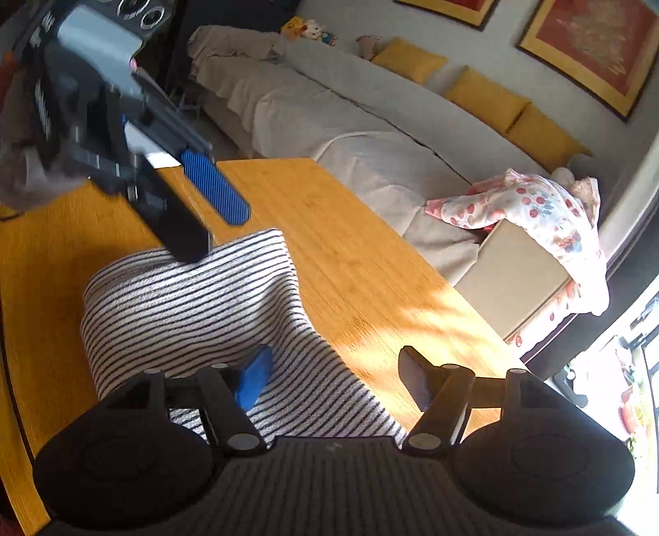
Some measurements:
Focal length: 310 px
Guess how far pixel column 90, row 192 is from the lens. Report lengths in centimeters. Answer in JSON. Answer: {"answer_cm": 27.6}
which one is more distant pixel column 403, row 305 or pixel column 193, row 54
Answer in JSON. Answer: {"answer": "pixel column 193, row 54"}
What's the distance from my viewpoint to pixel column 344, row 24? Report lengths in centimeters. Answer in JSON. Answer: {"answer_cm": 166.7}
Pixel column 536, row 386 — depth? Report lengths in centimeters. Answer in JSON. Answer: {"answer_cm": 7.3}
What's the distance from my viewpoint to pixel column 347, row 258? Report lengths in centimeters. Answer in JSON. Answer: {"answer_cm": 37.2}
